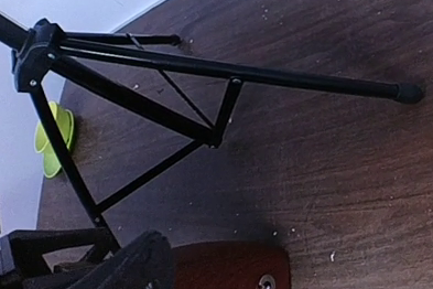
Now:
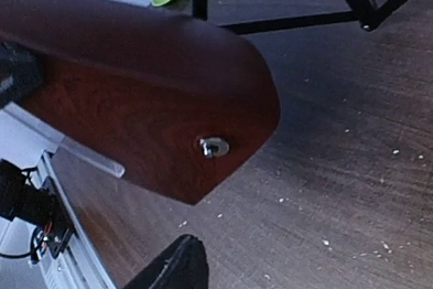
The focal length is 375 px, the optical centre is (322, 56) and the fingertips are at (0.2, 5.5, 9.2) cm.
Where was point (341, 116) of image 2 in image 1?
[226, 222]
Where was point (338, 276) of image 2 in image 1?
out of view
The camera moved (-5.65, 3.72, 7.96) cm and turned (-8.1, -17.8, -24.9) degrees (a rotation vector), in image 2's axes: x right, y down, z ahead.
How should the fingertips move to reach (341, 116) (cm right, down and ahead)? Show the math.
Same point in image 1: (226, 222)
Lens distortion: too large to triangulate
Estimated depth ≈ 33.2 cm
Right of the camera = (x - centre x) * depth / focal length = (341 - 322) * 33.2 / 375 = 1.7 cm
Down from the camera = (y - centre y) * depth / focal length = (116 - 56) * 33.2 / 375 = 5.3 cm
Offset = (right, down, depth) - fingertips = (1.7, 5.3, 33.2) - (0.2, 5.5, 9.2) = (1.5, -0.2, 24.0) cm
Would closing now pinch that exact spot? no
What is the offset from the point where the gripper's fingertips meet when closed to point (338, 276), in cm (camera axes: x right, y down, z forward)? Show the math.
Same point in image 1: out of view, so can't triangulate
Estimated depth ≈ 24.5 cm
Right of the camera ≈ 1.2 cm
Down from the camera ≈ 16.3 cm
Offset = (right, down, depth) - fingertips = (1.2, 16.3, 24.5) - (0.2, 5.5, 9.2) = (1.0, 10.8, 15.3) cm
Would closing now pinch that exact spot? no
